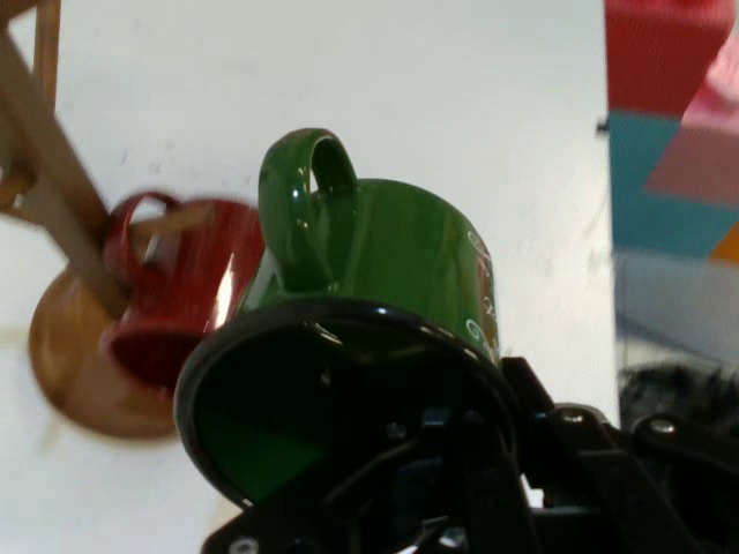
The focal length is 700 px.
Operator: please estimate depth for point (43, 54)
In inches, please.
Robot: Approximately 11.6 in.
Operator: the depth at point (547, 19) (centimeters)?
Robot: Approximately 62.1 cm.
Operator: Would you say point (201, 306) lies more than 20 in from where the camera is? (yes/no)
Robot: No.
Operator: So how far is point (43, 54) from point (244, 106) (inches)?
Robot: Approximately 11.0 in.
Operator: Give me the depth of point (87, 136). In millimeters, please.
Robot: Approximately 551 mm.
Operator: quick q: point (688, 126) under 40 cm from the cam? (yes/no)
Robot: No.
